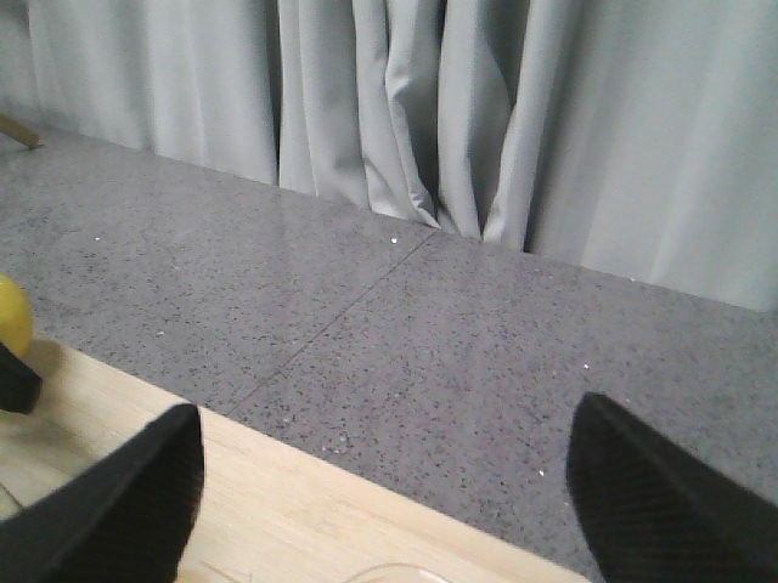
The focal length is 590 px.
How far does the hand need to go straight ahead to be even with the lemon?
Answer:
About 20.4cm, forward only.
Is the lemon to the gripper's left or to its right?
Answer:
My answer: left.
